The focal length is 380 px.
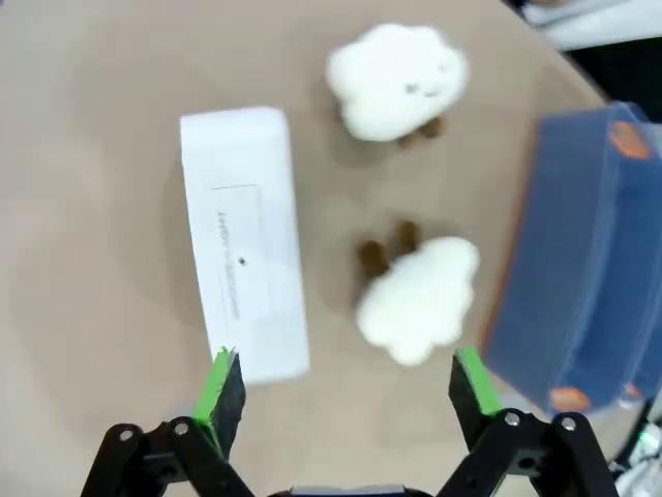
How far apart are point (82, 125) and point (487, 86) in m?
0.309

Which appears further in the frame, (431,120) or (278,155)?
(431,120)

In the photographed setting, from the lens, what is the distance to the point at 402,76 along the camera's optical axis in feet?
0.672

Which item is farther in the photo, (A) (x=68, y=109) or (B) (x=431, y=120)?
(B) (x=431, y=120)

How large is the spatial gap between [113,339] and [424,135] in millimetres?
257

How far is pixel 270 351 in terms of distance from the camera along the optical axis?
17.4 cm

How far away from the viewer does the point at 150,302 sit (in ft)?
0.700

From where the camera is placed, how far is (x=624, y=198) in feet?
1.177

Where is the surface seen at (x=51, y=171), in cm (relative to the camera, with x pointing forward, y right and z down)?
(17.7, -16.7, -4.9)

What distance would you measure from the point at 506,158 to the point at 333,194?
6.66 inches

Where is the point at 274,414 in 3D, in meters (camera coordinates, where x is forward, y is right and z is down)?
(0.257, -0.041, 0.118)

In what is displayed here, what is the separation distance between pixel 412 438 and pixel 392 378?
77mm

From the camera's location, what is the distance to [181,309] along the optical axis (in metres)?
0.222

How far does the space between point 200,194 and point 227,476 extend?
113 mm

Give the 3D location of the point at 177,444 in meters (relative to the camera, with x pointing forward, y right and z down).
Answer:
(0.085, -0.040, 0.050)

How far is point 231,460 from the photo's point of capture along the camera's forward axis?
0.251 meters

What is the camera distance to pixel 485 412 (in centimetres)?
9.8

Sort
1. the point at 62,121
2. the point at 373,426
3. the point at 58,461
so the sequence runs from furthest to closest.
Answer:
1. the point at 373,426
2. the point at 58,461
3. the point at 62,121

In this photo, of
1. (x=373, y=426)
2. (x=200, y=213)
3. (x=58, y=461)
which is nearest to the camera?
(x=200, y=213)

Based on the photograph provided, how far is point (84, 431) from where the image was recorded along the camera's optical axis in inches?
8.08

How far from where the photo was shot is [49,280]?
0.610ft

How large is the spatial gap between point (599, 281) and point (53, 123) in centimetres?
54.9

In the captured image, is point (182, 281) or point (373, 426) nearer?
point (182, 281)
